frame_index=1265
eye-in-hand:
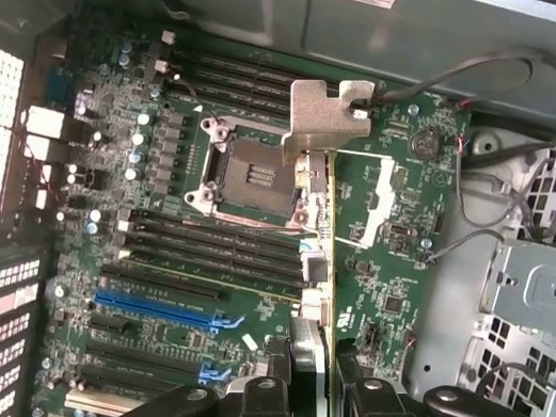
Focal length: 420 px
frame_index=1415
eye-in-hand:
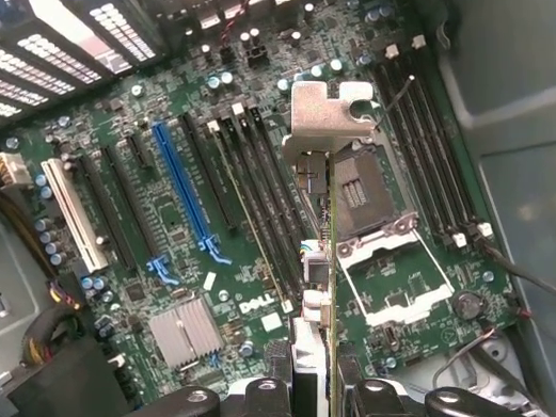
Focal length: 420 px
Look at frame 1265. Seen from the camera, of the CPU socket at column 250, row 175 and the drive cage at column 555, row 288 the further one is the CPU socket.
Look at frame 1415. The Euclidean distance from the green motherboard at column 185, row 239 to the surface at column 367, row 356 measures 16.7 cm.
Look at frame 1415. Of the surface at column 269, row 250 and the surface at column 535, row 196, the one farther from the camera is the surface at column 269, row 250.
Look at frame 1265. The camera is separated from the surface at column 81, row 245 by 32.0 cm.
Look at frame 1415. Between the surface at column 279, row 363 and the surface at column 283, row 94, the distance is 22.7 cm.
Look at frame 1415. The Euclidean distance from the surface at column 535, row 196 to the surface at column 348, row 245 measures 12.6 cm.
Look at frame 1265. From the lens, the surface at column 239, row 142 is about 31.4 cm away.
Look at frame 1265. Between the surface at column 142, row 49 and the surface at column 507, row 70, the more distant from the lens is the surface at column 142, row 49.
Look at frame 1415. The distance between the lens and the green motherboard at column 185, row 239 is 31.7 cm.
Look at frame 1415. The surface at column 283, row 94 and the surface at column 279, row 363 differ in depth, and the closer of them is the surface at column 279, row 363.
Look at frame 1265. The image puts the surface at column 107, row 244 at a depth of 32.0 cm.
